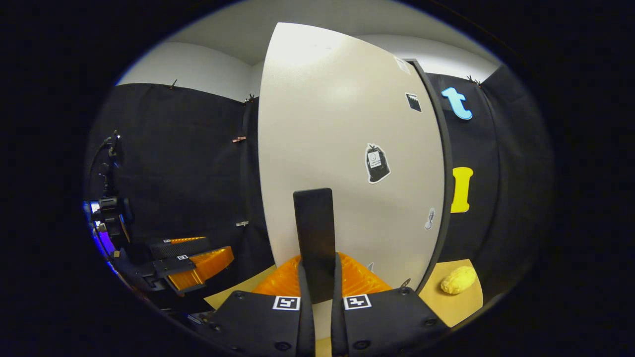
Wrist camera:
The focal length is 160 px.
[request] Camera-to-pixel [305, 132] range?
Options: 3.9 inches | 5.8 inches
[reply] 5.8 inches
[request] Work out how far pixel [217, 128] is from the camera's viewpoint.
Options: 32.2 inches | 65.8 inches
[reply] 32.2 inches
[request] Which has more distance from the camera: pixel [375, 89] or pixel [438, 117]?
Options: pixel [375, 89] | pixel [438, 117]
[reply] pixel [438, 117]
[request] Can you see whether pixel [281, 121] or pixel [389, 202] is farther from the camera?
Options: pixel [389, 202] | pixel [281, 121]
[reply] pixel [389, 202]
[request] Estimate, in the real 3D scene, the distance from pixel [305, 132] to pixel [389, 202].
Options: 8.5 inches | 5.2 inches
[reply] 5.2 inches
